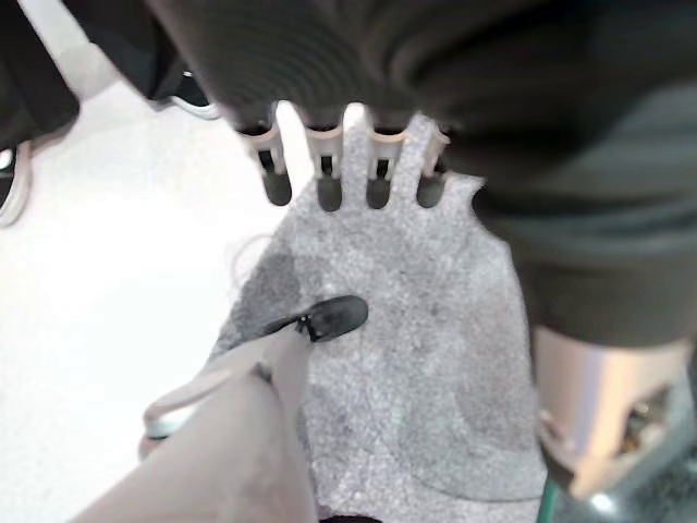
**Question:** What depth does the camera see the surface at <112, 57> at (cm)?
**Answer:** 55.6 centimeters

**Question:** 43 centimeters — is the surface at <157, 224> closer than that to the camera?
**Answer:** no

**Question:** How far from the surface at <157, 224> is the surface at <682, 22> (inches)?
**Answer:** 27.7 inches

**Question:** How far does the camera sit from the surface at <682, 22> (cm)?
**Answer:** 3.7 centimeters

